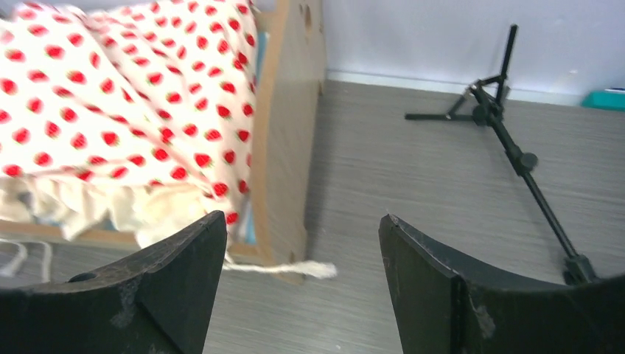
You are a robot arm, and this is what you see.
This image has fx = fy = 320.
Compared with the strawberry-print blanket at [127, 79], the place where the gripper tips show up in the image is lower.
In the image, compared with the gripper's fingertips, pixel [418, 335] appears lower.
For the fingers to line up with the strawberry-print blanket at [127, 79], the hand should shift 0.211 meters to the left.
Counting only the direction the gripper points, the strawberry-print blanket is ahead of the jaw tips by 0.251 meters.
